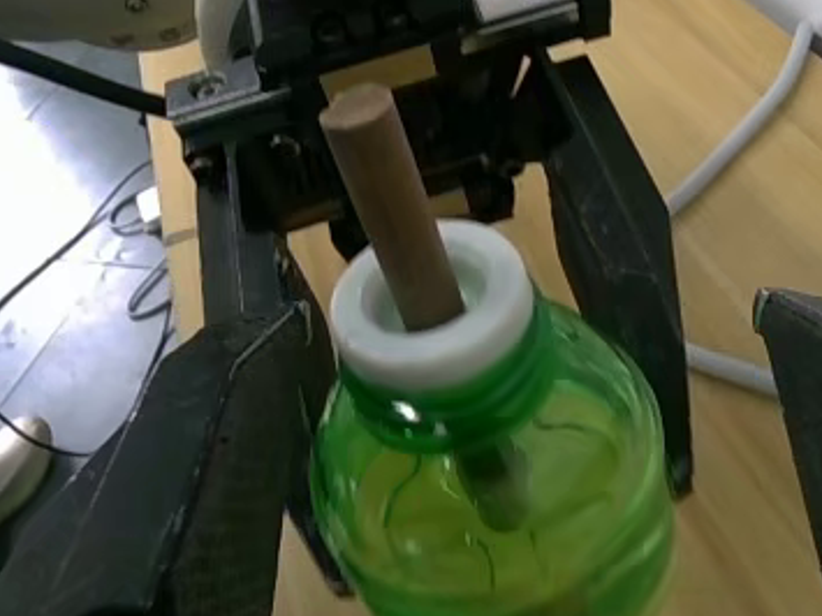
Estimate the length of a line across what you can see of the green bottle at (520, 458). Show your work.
True size: about 4.2 cm
Edges: (313, 458), (661, 458)
Size in the image = 661 - 313 = 348 px
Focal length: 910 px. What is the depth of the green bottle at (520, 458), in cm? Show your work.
Depth = focal length * true size / size in the image = 910 * 4.2 / 348 = 11.0 cm
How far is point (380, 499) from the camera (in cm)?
10.5
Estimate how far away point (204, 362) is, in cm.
8.2
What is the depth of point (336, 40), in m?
0.140
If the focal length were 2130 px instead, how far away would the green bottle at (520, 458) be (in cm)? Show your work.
Depth = focal length * true size / size in the image = 2130 * 4.2 / 348 = 25.7 cm
